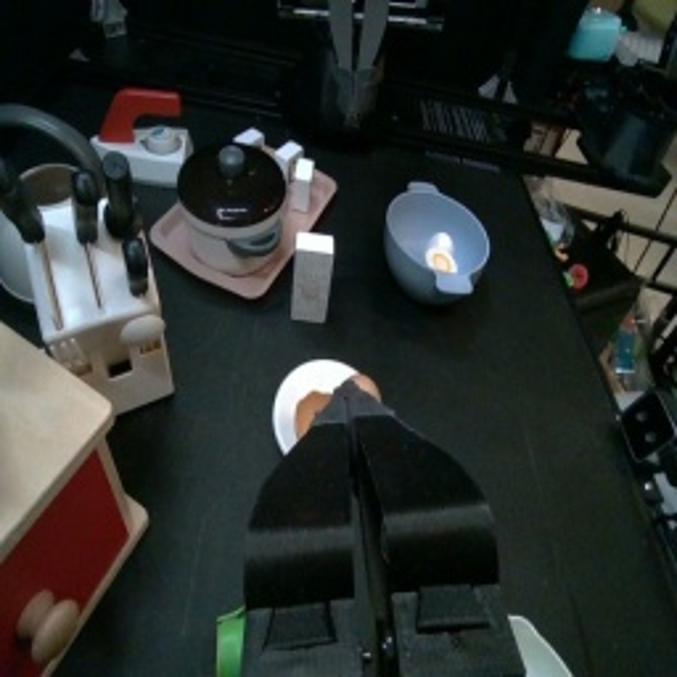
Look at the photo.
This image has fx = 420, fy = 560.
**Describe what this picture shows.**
A black gripper reaches over a dark tabletop holding a lidded pot on a pink tray, a bluish-grey bowl, a knife block, some pale blocks and a wooden box with a red front.

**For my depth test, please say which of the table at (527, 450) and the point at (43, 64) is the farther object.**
point at (43, 64)

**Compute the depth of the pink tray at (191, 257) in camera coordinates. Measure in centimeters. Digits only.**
44

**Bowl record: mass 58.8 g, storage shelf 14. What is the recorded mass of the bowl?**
The bowl's recorded mass is 58.8 g.

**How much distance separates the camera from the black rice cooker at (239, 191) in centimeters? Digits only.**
40

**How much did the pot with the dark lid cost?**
I can't tell what the pot cost from a photo.

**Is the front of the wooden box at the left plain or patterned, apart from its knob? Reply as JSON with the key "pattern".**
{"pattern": "plain"}

